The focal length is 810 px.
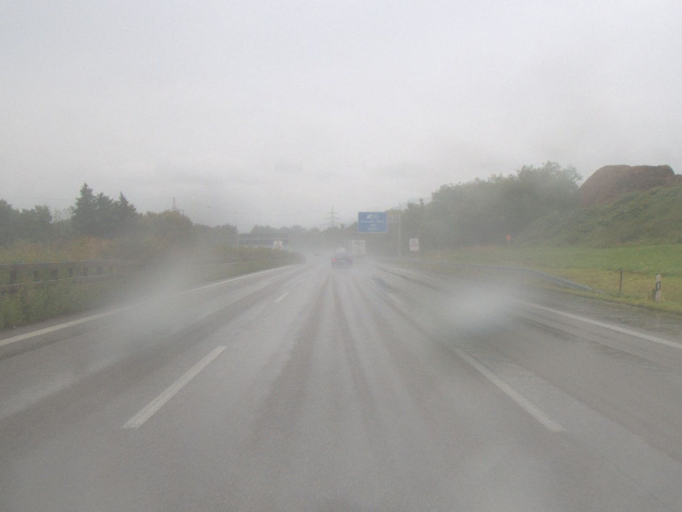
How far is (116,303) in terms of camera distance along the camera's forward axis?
76.1 ft

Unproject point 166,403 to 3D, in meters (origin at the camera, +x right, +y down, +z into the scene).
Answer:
(-1.78, 1.43, 8.35)

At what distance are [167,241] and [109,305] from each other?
506 inches

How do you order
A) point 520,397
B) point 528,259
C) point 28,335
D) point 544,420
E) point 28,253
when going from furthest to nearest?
point 528,259
point 28,253
point 28,335
point 520,397
point 544,420

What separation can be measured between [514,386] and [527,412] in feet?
4.89

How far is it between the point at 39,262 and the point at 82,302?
1519mm

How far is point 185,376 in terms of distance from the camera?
1012 cm

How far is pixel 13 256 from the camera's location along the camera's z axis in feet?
66.6

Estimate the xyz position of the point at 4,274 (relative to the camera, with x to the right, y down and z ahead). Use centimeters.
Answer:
(-695, 36, 1692)

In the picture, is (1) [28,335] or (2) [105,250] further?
(2) [105,250]

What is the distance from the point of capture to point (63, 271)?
1987cm

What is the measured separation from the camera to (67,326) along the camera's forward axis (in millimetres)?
16261

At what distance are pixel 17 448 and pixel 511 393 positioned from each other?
16.6 feet

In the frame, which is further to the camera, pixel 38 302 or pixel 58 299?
pixel 58 299

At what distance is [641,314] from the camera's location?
24.5 m

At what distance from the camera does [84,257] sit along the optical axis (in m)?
23.9

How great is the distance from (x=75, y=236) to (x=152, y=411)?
1687cm

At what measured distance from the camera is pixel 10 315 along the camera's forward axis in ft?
52.4

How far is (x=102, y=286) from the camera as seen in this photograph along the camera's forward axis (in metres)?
22.1

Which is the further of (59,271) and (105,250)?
(105,250)

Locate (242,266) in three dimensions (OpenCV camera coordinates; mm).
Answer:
(-6853, 668, 56682)

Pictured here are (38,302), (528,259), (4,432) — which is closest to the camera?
(4,432)

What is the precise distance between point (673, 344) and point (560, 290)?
60.8 feet
